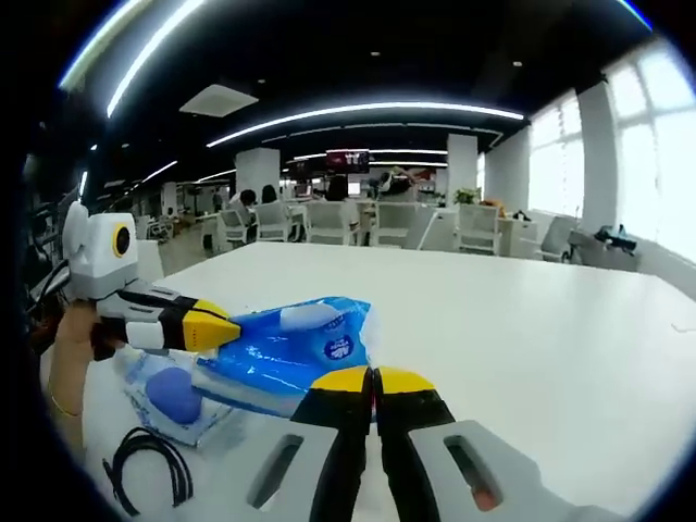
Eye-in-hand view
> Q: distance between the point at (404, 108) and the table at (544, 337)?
roughly 5.00 m
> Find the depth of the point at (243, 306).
roughly 0.44 m
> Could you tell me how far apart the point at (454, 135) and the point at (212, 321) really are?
roughly 6.35 m
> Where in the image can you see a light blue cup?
no light blue cup in view
